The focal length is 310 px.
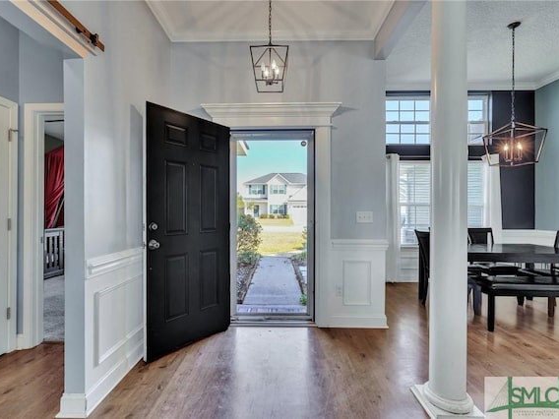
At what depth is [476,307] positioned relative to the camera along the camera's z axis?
12.1 feet

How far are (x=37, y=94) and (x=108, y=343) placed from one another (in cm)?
223

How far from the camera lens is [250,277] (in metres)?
3.79

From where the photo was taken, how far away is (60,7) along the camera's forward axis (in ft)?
5.23

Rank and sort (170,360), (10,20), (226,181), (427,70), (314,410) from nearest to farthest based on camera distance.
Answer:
(10,20), (314,410), (170,360), (226,181), (427,70)

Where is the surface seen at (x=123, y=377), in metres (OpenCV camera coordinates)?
(-1.15, 1.24, 2.26)

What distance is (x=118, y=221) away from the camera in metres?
2.29

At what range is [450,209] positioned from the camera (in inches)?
74.0

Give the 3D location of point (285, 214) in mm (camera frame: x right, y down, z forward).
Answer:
(72, 65, 3713)

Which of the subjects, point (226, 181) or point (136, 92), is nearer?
point (136, 92)

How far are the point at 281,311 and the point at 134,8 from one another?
330 cm

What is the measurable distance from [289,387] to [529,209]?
5.37 m

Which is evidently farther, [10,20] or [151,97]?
[151,97]

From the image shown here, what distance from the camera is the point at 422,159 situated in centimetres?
539

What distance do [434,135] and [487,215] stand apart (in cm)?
421

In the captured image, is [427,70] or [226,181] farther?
[427,70]

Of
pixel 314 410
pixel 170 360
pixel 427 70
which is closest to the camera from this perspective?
pixel 314 410

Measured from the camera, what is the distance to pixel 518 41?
3954mm

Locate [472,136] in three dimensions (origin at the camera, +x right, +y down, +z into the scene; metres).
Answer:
(3.33, -1.26, 5.45)

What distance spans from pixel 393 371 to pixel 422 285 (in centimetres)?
215

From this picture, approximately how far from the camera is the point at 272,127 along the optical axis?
3.35 m

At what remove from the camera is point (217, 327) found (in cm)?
311

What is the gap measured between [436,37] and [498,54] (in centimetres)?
323
